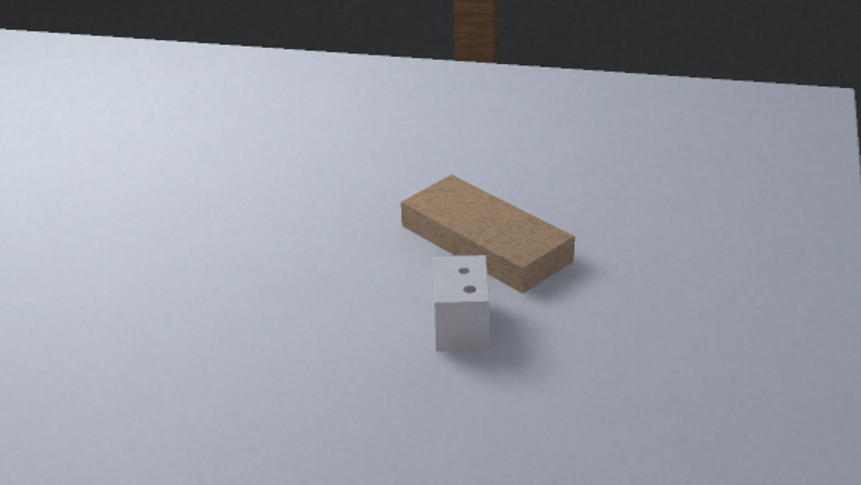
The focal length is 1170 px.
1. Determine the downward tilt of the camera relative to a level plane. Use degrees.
~34 deg
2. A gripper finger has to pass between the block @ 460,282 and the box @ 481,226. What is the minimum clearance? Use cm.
~3.1 centimeters
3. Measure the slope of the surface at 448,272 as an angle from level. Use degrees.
~0 deg
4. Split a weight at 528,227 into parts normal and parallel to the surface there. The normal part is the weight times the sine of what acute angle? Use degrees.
~90 deg
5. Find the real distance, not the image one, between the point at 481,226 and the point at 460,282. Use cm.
~12.0 centimeters
